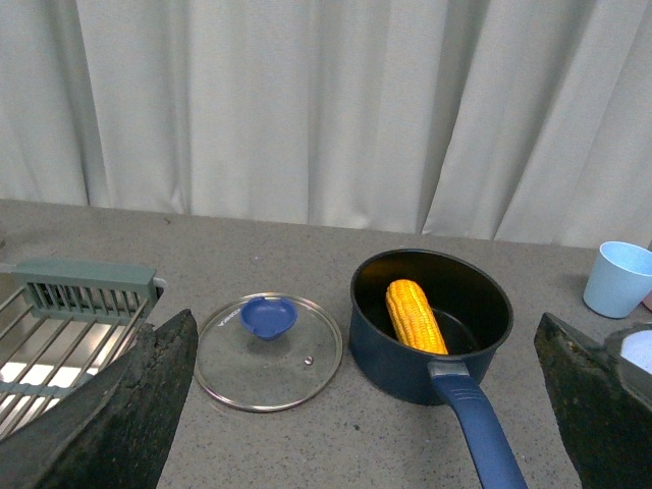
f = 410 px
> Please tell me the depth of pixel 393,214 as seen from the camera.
~69.1 cm
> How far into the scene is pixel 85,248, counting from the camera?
~62.7 cm
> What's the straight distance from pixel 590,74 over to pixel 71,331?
~80.1 cm
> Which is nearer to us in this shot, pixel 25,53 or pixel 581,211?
Pixel 25,53
